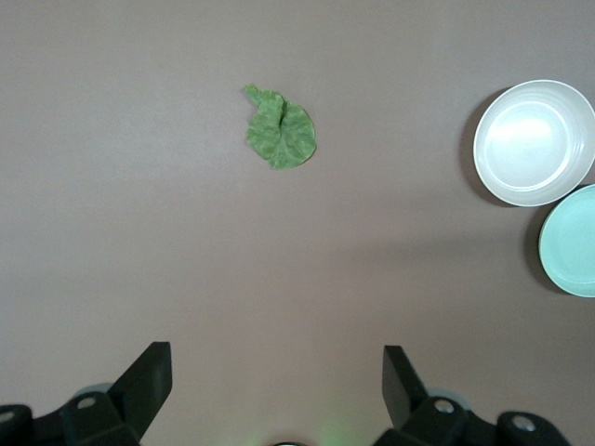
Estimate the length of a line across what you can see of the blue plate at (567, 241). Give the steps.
Physical size ≈ 16.5 cm
Edge pixels: (567, 196), (567, 291)
Apparent size = 291 − 196 = 95 px
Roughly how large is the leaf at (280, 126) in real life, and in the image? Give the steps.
Physical size ≈ 11.7 cm
Edge pixels: (280, 95), (281, 168)
Apparent size = √((281 − 280)² + (168 − 95)²) = 73 px
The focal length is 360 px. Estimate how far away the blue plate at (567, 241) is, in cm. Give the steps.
Distance from the camera = focal length × physical size ÷ apparent size = 360 × 16.5 ÷ 95 = 62.5 cm
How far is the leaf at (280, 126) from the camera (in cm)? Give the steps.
Distance from the camera = focal length × physical size ÷ apparent size = 360 × 11.7 ÷ 73 = 57.7 cm
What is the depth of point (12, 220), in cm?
63.2
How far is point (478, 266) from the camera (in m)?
0.634
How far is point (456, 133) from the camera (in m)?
0.594
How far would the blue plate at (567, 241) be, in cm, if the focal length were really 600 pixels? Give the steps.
Distance from the camera = focal length × physical size ÷ apparent size = 600 × 16.5 ÷ 95 = 104.2 cm
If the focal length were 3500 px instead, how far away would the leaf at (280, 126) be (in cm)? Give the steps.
Distance from the camera = focal length × physical size ÷ apparent size = 3500 × 11.7 ÷ 73 = 561.0 cm
